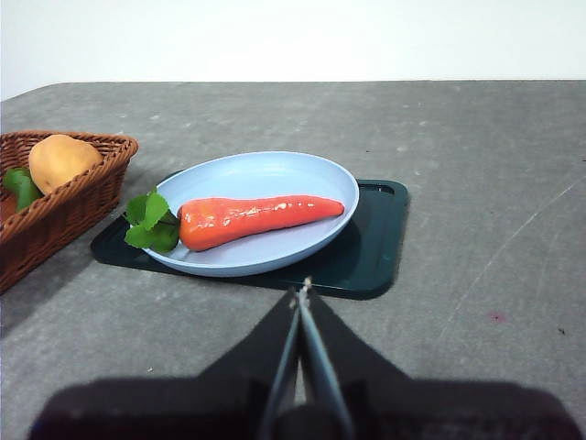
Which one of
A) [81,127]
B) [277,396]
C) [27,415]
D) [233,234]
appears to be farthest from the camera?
[81,127]

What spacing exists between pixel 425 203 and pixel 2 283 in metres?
0.364

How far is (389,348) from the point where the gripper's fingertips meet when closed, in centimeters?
15.5

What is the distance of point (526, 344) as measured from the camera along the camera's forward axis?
251 millimetres

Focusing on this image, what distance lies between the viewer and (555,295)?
0.922 ft

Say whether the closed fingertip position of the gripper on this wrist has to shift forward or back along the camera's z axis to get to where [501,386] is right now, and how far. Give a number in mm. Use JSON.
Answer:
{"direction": "back", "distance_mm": 66}

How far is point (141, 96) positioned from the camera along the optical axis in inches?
30.51

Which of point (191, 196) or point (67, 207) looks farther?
point (191, 196)

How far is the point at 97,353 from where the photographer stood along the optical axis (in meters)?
0.276

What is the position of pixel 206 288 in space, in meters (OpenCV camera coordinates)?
(-0.073, 0.054, 0.321)

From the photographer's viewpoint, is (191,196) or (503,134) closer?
(191,196)

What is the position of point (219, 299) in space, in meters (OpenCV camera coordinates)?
(-0.061, 0.061, 0.310)

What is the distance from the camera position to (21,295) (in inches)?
13.08

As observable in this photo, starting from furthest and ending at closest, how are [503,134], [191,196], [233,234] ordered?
[503,134], [191,196], [233,234]

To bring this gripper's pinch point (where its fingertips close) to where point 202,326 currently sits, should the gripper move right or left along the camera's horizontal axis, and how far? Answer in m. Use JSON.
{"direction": "left", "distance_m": 0.069}

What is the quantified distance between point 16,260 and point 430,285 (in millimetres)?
322

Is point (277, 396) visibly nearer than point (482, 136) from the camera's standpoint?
Yes

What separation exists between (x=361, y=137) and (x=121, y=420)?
508mm

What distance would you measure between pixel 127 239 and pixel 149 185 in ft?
0.578

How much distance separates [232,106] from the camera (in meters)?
0.680

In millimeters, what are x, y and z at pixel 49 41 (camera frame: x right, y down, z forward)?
(-534, -377, 882)

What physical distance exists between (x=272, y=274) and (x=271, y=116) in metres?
0.367

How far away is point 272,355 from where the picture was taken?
87 millimetres

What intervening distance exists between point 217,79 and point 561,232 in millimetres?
674

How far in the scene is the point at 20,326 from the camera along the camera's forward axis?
0.303 meters

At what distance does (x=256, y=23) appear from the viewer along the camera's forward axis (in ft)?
2.422

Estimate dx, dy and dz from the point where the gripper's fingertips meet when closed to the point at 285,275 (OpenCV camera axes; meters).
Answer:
(-0.013, 0.014, 0.192)
